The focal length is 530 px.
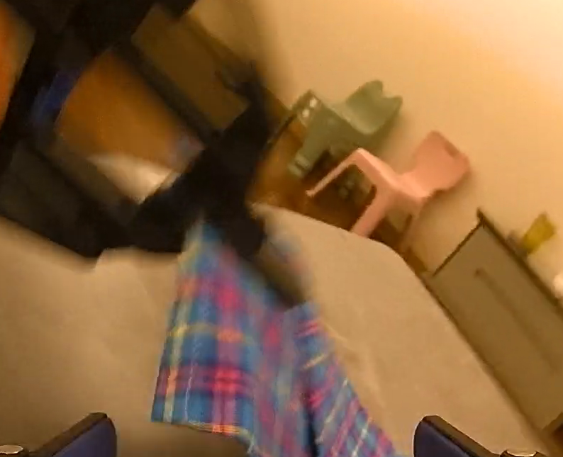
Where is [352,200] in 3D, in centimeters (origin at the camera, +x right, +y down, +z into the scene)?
(31.2, -12.8, 232.0)

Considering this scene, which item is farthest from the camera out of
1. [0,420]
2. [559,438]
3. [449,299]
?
[449,299]

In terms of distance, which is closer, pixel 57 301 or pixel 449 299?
pixel 57 301

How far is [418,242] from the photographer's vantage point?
85.34 inches

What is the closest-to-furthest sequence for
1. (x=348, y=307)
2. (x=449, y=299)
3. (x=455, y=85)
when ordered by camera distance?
(x=348, y=307) → (x=449, y=299) → (x=455, y=85)

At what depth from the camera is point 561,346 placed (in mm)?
1324

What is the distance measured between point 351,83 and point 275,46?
0.769m

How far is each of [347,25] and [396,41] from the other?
397mm

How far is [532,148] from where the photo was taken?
188.5 centimetres

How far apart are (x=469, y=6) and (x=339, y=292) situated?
86.67 inches

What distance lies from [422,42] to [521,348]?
158.6 cm

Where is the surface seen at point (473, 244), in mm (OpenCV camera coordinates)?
(616, 36, 1632)

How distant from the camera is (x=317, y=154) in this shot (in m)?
2.422

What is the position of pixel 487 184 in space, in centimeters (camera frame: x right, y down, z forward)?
(81.6, -19.5, 200.2)

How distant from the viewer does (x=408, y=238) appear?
215.9cm

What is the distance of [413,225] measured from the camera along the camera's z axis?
216.1 cm

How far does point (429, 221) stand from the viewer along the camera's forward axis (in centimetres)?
216.0

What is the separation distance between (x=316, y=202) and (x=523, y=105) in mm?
978

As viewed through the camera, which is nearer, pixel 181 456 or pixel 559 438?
pixel 181 456

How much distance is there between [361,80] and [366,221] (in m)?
0.960

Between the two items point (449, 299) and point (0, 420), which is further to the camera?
point (449, 299)

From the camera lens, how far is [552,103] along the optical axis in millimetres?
1852

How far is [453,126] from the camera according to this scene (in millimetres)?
2182
